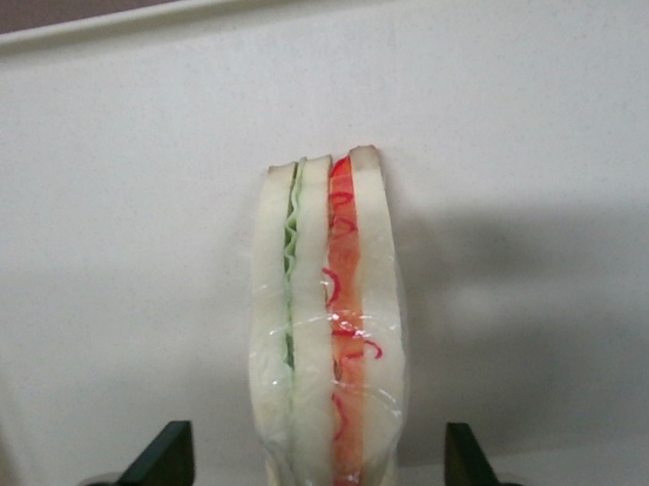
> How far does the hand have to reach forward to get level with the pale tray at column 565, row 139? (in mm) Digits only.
34
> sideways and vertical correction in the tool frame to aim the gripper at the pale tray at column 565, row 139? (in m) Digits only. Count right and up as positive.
[0.095, 0.106]
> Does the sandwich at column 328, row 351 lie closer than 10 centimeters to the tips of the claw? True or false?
True.
